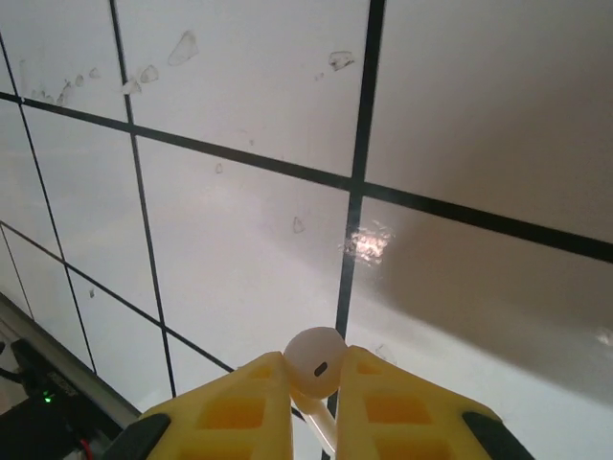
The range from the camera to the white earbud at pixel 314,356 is 0.092 m.
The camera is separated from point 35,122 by 0.195 m.
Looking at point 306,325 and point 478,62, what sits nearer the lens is point 478,62.
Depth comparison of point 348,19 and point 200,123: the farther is point 200,123.
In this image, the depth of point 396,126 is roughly 0.088 m.
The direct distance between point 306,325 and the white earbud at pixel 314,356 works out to 0.038 m.
